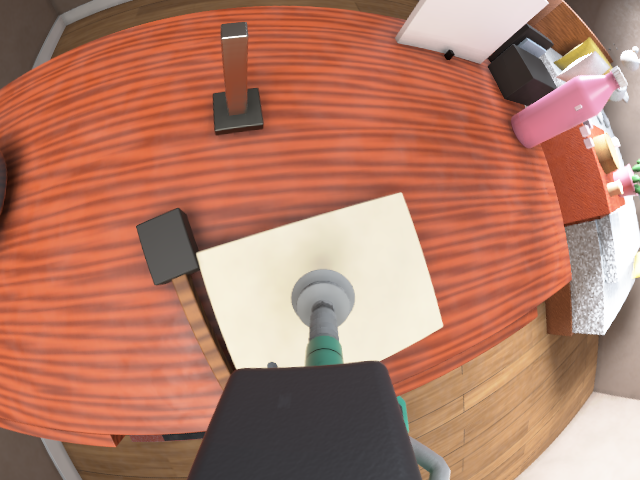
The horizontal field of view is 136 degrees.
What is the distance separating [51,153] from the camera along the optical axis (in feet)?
0.715

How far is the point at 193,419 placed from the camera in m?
0.226

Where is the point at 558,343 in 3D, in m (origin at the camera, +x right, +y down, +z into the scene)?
(1.864, 0.809, 1.420)

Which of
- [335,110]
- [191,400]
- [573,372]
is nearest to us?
[191,400]

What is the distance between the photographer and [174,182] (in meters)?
0.257

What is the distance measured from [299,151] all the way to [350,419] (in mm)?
291

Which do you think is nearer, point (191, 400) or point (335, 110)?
point (191, 400)

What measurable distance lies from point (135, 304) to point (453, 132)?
0.476 metres

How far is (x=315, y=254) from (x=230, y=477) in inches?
8.99

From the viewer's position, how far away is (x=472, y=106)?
0.382 m

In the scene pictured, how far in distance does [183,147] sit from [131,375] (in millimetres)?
259

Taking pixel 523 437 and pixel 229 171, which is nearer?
pixel 229 171

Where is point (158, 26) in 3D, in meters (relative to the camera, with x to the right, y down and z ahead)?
(-0.251, -0.332, 0.273)

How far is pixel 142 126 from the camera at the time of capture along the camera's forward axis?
0.255 meters

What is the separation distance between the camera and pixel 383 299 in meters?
0.261

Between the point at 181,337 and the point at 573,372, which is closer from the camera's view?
the point at 181,337

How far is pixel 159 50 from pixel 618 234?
219.9 cm

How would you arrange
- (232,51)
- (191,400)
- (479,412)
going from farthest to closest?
(479,412)
(191,400)
(232,51)

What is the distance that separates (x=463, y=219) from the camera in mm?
336

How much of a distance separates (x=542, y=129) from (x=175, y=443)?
1567 mm

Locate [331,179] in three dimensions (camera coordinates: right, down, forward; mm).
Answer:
(13, -68, 298)

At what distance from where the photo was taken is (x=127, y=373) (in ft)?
0.708

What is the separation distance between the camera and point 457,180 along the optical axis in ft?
1.127
